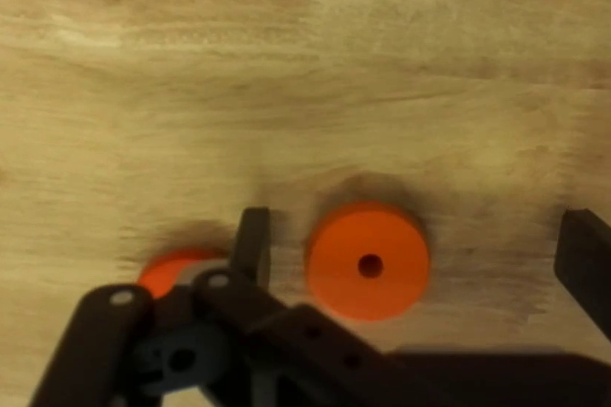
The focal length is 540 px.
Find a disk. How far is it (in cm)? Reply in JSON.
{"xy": [368, 295], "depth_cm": 15.8}
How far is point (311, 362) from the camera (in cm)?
8.4
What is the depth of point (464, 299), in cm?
17.0
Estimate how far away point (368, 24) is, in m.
0.149
